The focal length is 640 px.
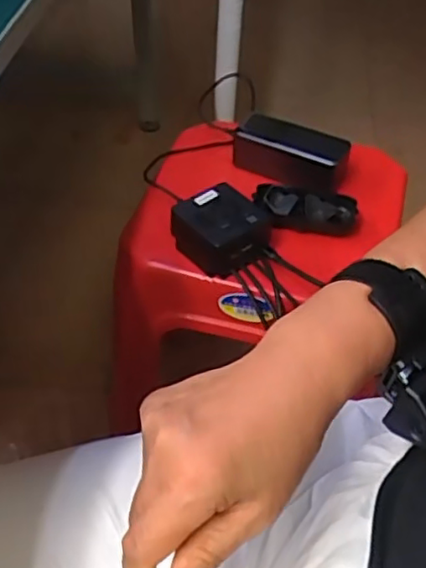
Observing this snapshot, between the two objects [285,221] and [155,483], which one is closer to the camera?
[155,483]

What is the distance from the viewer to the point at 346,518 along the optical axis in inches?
14.49

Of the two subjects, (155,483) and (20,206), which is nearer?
(155,483)

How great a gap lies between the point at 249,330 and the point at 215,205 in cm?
13.5

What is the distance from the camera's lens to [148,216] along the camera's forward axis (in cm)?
67.5

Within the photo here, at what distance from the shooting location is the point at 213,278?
0.641 metres

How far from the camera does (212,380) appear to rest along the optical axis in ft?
1.048

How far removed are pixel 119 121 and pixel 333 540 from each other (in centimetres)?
150.7

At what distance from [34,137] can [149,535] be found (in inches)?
49.57

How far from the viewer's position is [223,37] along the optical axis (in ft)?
3.315

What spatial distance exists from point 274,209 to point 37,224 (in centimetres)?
87.2

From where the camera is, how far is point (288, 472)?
29.6 centimetres

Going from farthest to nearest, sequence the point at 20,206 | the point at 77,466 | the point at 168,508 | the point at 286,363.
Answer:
the point at 20,206 → the point at 77,466 → the point at 286,363 → the point at 168,508

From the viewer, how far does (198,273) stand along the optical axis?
2.107ft

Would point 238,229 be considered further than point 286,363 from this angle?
Yes

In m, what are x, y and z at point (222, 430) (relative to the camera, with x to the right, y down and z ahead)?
(0.004, 0.067, 0.290)

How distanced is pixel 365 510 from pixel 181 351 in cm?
36.4

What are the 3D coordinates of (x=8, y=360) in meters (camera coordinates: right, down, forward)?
(-0.358, 0.135, 1.121)

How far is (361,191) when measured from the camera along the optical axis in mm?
718

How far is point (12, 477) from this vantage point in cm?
50.1

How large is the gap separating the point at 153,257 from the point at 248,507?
398mm

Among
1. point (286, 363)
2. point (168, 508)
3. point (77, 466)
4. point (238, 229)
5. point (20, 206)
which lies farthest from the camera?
point (20, 206)

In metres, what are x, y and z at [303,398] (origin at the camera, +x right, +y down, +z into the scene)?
(0.044, 0.056, 0.307)
